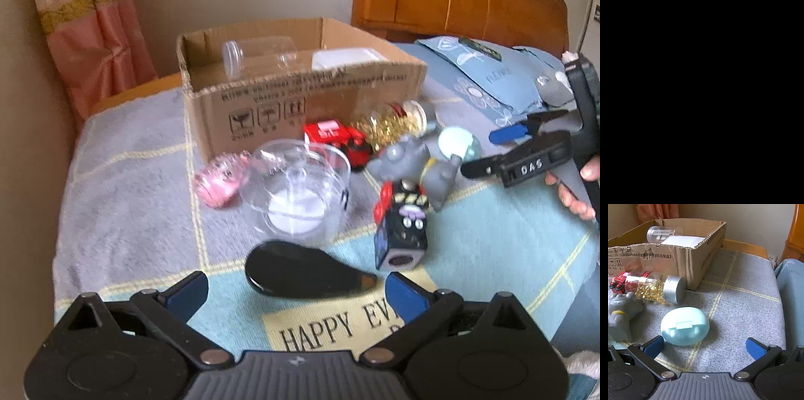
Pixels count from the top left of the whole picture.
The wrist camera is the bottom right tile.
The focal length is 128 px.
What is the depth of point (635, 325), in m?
0.163
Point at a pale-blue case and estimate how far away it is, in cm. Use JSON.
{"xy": [685, 326], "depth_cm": 13.4}
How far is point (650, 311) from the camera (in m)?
0.180
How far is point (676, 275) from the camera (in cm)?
18.8
